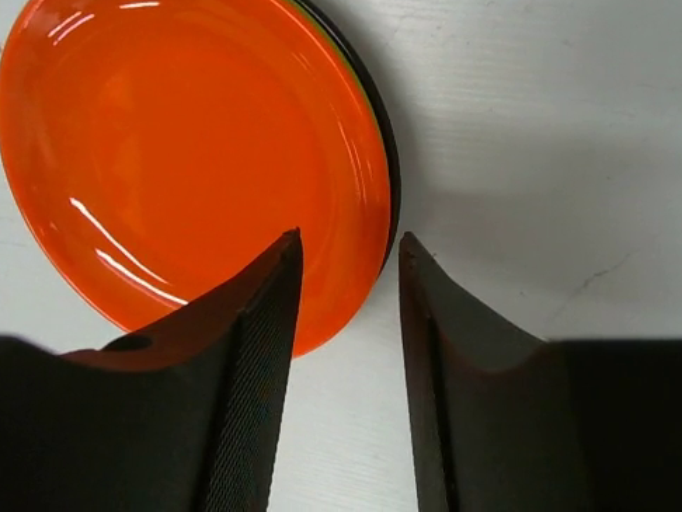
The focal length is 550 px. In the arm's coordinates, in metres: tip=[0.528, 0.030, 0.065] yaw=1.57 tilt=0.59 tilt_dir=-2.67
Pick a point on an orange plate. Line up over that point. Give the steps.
Orange plate: at (185, 119)
Where the gripper would land: (379, 205)
Offset right in the picture ~ -0.076 m
Offset up in the picture ~ 0.019 m
Picture right, in the arm's axes = (cos(yaw), sin(yaw)) = (cos(1.57), sin(1.57)) = (0.001, 1.000)
Picture up, in the arm's axes = (-sin(yaw), cos(yaw)) = (-1.000, 0.001)
Move = offset right * picture right + offset up * picture up = -0.076 * (0.001, 1.000) + 0.019 * (-1.000, 0.001) = (-0.019, -0.076) m
Target = tip + move = (0.528, 0.030) + (-0.019, -0.076) = (0.509, -0.046) m
Length of the move = sqrt((-0.019)**2 + (-0.076)**2) = 0.078 m
Lined up before the move (within 0.02 m)? 0.078 >= 0.02, so no
